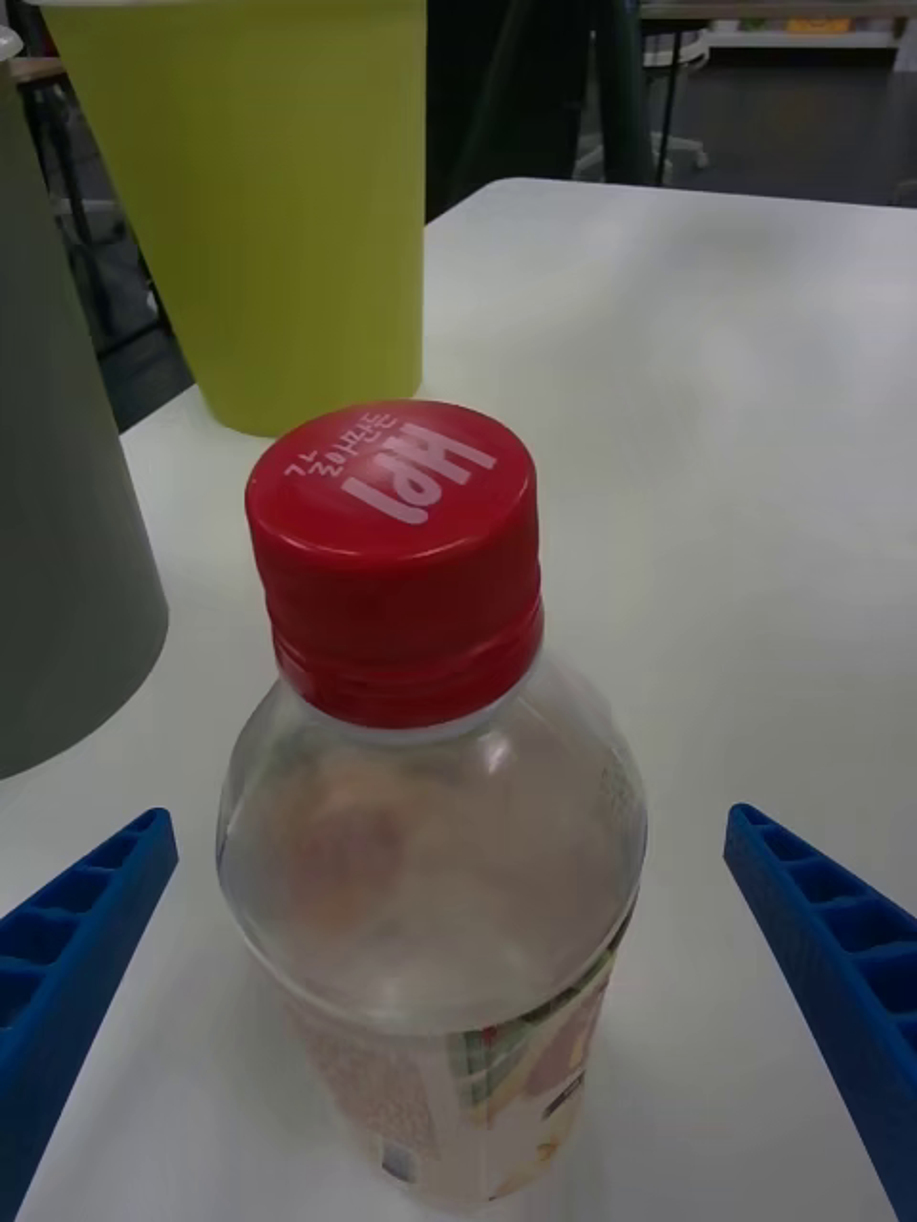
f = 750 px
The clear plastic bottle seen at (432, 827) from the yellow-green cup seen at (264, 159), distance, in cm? 38.4
